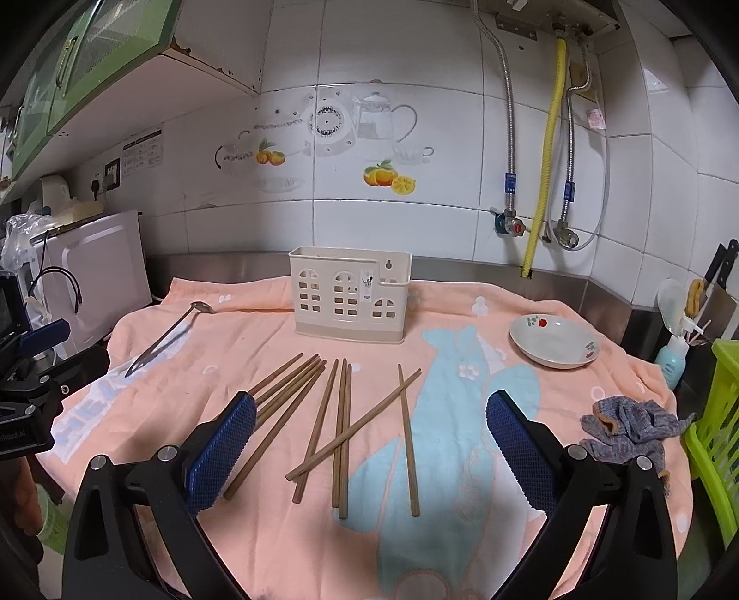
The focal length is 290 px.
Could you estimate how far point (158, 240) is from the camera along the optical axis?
0.58 metres

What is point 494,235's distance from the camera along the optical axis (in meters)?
0.53

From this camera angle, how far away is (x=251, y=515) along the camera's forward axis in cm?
19.0

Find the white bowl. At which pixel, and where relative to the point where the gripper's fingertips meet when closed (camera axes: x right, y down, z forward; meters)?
(553, 343), offset (0.350, 0.019, 0.329)

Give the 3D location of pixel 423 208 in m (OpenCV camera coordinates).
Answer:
(0.107, -0.205, 0.521)

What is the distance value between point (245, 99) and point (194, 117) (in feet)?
0.45

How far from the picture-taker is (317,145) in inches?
18.84

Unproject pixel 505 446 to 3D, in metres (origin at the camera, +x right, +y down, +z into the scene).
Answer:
(0.049, 0.047, 0.085)

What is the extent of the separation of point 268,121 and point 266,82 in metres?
0.10

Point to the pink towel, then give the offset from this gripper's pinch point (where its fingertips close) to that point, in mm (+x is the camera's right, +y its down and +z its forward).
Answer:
(276, 530), offset (-80, 149, 52)

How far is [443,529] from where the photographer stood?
188 mm

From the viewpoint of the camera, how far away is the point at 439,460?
261mm

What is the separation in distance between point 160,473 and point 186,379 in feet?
1.22

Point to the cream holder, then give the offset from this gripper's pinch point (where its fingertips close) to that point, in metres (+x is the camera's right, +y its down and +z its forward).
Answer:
(349,295), offset (-0.031, -0.065, 0.315)

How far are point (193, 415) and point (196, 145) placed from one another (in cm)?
56.9

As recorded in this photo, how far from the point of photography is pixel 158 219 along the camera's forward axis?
55.4 cm

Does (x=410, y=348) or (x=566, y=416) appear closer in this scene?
(x=566, y=416)

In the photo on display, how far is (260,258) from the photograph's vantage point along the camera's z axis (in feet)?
1.83

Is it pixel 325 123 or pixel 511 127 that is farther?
pixel 325 123

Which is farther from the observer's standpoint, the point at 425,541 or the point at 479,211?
the point at 479,211
